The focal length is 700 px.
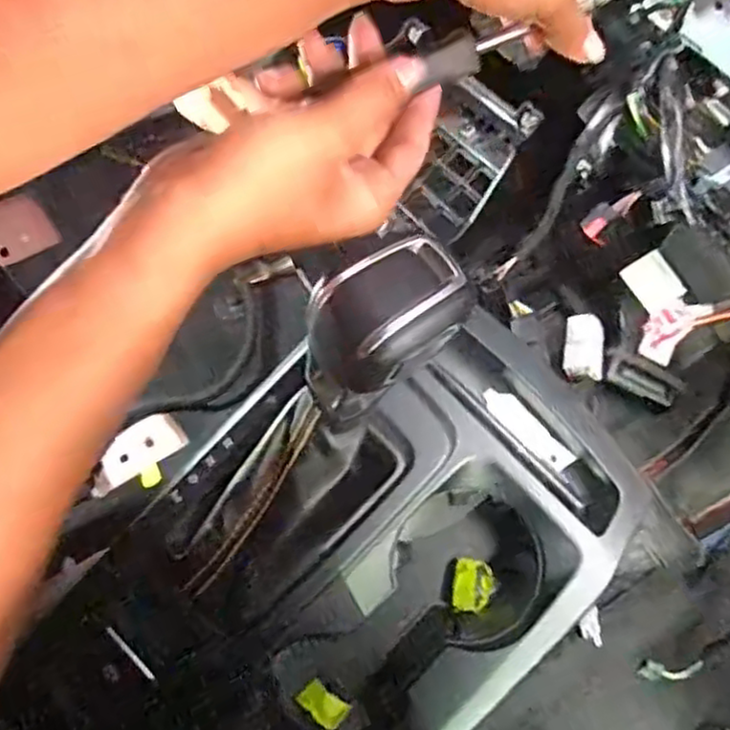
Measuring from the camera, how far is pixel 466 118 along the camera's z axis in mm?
630

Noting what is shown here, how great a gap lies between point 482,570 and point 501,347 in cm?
14.3

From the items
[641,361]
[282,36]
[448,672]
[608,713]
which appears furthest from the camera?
[608,713]

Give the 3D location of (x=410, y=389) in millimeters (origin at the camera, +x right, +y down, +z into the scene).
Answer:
(26, 13, 390)

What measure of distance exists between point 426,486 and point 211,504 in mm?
118

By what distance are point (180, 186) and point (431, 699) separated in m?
0.303

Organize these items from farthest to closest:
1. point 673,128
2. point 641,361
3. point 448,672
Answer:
point 641,361
point 448,672
point 673,128

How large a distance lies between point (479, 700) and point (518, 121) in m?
0.411

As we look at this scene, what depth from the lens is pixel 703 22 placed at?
34.0cm

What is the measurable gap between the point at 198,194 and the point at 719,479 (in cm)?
47.7

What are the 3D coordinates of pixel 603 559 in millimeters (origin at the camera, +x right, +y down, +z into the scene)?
(133, 108, 393)

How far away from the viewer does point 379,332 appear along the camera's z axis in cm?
28.6

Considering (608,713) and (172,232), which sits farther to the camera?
(608,713)

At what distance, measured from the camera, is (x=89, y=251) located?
0.286 meters

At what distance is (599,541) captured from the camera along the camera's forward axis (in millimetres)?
397

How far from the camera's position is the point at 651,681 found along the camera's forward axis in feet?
2.125

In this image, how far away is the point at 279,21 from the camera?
266 millimetres

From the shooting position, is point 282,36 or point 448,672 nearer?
point 282,36

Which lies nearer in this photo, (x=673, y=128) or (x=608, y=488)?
(x=673, y=128)

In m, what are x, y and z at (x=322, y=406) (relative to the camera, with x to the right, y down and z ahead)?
(-0.020, 0.020, 0.346)

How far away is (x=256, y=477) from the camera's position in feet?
1.245

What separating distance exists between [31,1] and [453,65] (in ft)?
0.593

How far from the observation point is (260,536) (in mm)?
381
